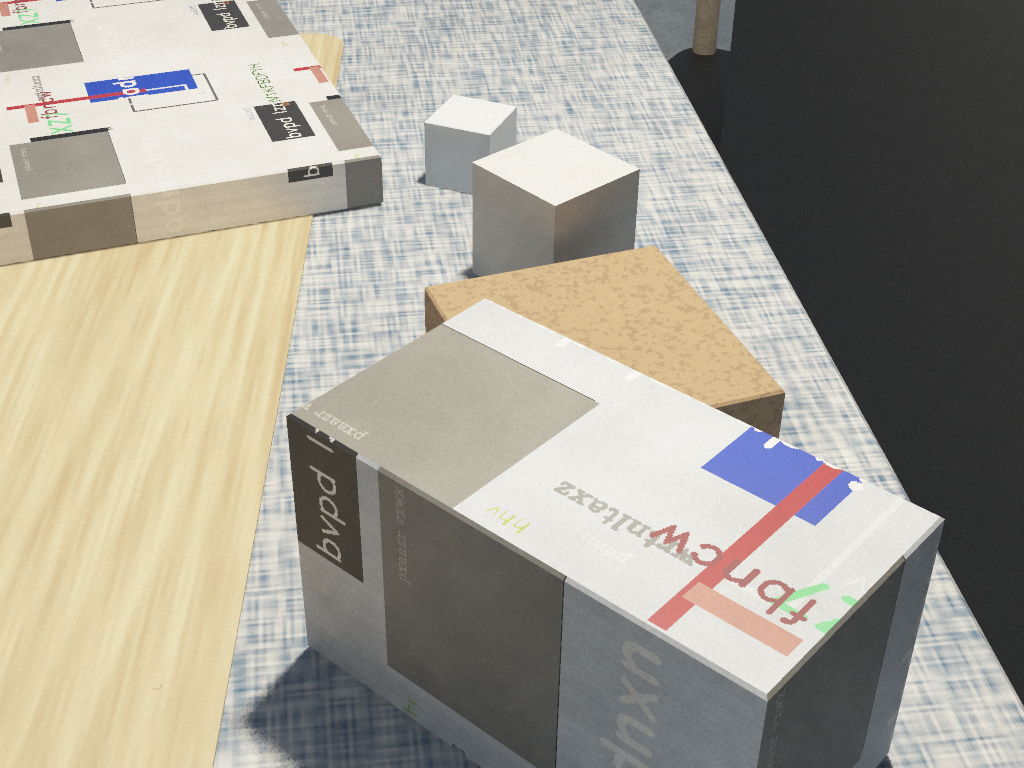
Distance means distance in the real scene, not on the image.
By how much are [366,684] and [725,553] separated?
11.1 centimetres

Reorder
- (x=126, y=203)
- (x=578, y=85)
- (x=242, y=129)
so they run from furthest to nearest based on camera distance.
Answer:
(x=578, y=85)
(x=242, y=129)
(x=126, y=203)

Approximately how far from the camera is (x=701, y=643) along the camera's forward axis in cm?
27.5

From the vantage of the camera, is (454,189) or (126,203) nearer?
(126,203)

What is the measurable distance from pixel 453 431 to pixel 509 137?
0.270 meters

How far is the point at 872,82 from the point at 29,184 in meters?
0.484

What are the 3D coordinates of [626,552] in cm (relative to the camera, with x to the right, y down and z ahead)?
(2.3, 3.4, 29.5)

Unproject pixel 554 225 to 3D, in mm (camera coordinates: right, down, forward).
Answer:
(14, -51, 479)

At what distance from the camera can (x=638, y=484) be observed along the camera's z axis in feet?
1.025

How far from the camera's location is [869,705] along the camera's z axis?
1.043ft

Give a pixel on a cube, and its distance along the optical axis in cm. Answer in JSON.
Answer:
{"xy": [465, 139], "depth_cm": 55.9}

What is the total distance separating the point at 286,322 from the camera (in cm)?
49.5

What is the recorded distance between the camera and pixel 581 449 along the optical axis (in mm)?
322

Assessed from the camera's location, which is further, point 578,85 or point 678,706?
point 578,85

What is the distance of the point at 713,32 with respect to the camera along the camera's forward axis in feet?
5.688

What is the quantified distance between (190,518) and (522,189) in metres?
0.155

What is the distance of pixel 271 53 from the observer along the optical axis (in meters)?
0.627

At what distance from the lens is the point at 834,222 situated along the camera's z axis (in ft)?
2.946

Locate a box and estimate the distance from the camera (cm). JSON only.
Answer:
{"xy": [598, 563], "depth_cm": 29.2}
